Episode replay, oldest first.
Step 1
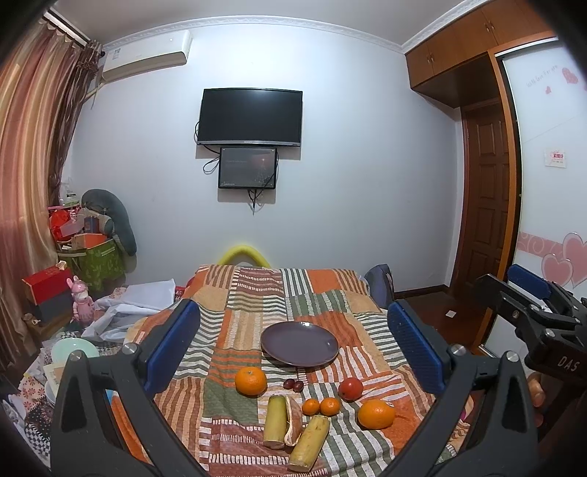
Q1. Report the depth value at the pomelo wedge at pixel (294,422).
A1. 0.26 meters

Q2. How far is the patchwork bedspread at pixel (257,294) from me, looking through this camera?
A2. 0.77 meters

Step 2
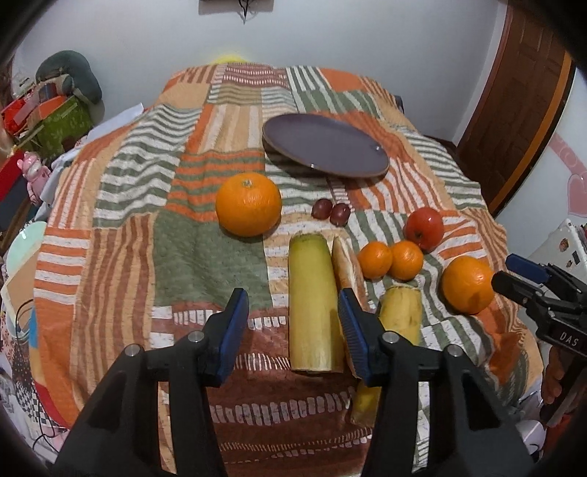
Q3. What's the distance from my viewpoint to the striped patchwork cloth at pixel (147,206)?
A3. 0.20 meters

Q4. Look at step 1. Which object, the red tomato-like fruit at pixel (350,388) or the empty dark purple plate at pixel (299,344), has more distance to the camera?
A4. the empty dark purple plate

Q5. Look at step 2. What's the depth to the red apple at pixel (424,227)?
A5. 0.21 meters

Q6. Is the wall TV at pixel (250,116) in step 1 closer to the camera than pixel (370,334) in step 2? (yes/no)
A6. no

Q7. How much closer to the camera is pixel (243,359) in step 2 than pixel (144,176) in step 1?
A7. 1.25 meters

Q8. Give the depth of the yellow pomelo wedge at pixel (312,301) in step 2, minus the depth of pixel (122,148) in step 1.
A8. -1.14 meters

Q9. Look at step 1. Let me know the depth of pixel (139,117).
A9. 1.27 meters

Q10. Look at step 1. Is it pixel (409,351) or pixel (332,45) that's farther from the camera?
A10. pixel (332,45)

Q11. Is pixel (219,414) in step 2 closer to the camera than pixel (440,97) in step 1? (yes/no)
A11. yes

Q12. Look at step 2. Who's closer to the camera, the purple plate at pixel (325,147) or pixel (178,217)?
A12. pixel (178,217)

